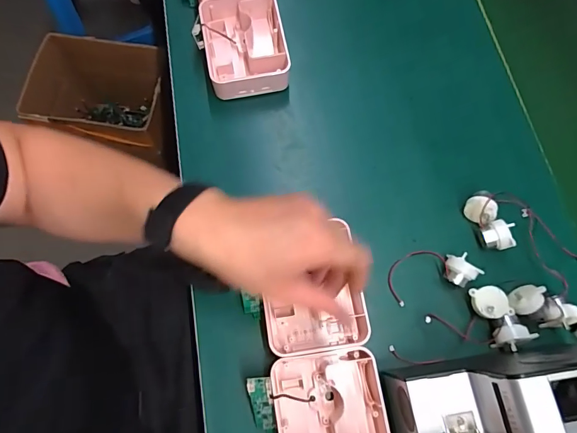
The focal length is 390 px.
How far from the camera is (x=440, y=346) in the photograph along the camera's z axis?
41.3 cm

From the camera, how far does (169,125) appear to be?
109.2cm

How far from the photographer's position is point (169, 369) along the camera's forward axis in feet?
1.73

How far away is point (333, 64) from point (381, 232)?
0.24m

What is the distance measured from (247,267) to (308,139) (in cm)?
25.7

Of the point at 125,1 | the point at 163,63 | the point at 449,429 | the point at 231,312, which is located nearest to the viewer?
the point at 449,429

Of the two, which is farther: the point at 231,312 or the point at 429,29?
the point at 429,29

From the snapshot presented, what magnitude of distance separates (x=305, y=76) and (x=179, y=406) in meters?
0.47

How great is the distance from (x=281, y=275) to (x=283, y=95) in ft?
0.99

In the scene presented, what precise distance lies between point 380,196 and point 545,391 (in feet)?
0.92

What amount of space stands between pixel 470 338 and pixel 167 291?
37.9 centimetres

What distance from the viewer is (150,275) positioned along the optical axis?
53.7 cm

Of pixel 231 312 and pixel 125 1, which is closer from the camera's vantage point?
pixel 231 312

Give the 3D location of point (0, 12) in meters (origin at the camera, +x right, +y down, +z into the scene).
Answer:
(-1.048, -0.741, 1.373)

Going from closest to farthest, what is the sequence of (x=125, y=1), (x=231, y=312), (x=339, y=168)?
(x=231, y=312), (x=339, y=168), (x=125, y=1)

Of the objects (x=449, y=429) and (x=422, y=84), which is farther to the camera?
(x=422, y=84)

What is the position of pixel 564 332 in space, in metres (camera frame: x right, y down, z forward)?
(0.284, 0.119, 0.422)

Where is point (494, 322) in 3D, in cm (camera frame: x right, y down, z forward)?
(21.0, 10.8, 41.3)

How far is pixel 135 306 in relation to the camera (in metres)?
0.53

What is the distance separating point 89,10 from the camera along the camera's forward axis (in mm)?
1428

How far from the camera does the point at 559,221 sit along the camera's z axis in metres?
0.50

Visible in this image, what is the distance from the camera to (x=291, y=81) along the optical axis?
0.54 metres

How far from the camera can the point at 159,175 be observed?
0.33 m
